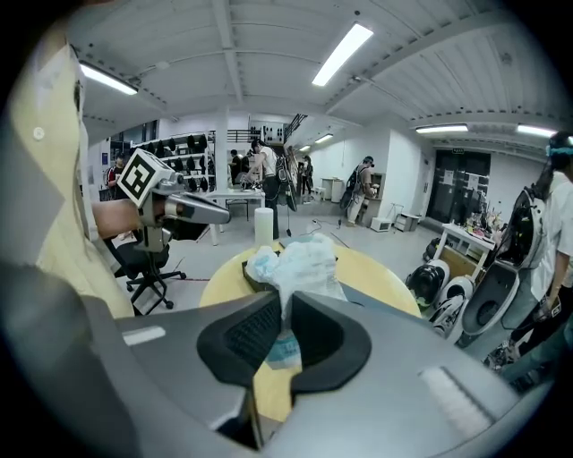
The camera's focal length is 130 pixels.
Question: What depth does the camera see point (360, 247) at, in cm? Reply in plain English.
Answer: The estimated depth of point (360, 247) from the camera is 211.0 centimetres.

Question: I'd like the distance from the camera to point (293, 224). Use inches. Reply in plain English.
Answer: The distance from the camera to point (293, 224) is 115.5 inches.

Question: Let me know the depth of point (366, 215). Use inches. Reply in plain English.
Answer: The distance between the lens and point (366, 215) is 116.8 inches.

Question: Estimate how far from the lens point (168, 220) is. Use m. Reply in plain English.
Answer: Relative to the camera, point (168, 220) sits at a depth of 0.196 metres.

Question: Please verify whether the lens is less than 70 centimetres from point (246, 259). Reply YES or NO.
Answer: YES

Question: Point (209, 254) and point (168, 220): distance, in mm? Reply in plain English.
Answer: The real-world distance between point (209, 254) and point (168, 220) is approximately 1803 millimetres.

